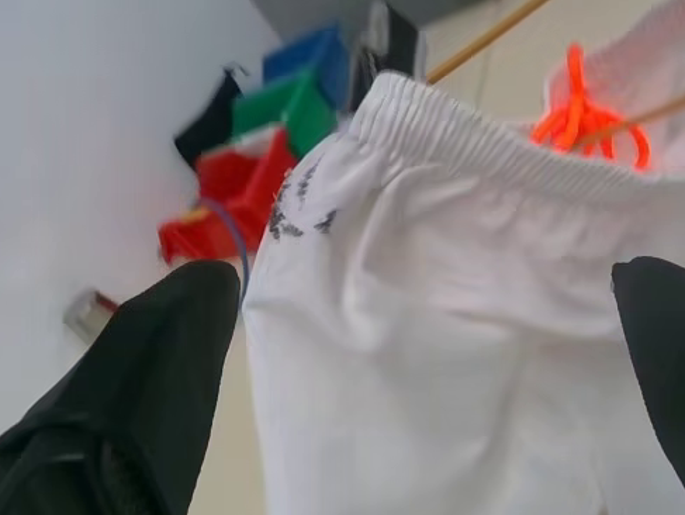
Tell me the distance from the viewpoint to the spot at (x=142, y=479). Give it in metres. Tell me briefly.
The spot at (x=142, y=479) appears at a camera distance of 0.067 metres.
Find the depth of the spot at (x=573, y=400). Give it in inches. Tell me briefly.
The estimated depth of the spot at (x=573, y=400) from the camera is 10.0 inches.
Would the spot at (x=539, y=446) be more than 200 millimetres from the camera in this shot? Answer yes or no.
Yes.
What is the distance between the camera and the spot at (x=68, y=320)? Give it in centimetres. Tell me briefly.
The distance between the lens and the spot at (x=68, y=320) is 58.3 centimetres.
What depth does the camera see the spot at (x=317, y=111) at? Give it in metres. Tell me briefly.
The spot at (x=317, y=111) sits 0.703 metres from the camera.
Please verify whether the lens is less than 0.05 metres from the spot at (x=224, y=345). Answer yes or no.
No.
